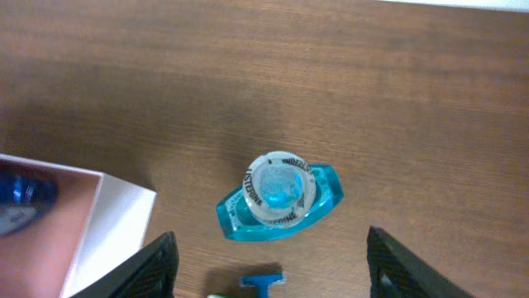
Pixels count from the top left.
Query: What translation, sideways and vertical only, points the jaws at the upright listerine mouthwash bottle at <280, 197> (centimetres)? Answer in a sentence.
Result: For the TCP to aim directly at the upright listerine mouthwash bottle at <280, 197>, the required in-plane correction is 0.8 cm right and 0.5 cm up.
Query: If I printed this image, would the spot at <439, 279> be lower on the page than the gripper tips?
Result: Yes.
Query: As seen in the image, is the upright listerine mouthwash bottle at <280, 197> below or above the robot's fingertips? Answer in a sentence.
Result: The upright listerine mouthwash bottle at <280, 197> appears above the robot's fingertips in the image.
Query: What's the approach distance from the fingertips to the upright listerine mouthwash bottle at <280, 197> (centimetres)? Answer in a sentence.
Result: Looking down the gripper's axis, the fingertips are behind the upright listerine mouthwash bottle at <280, 197> by 2.2 cm.
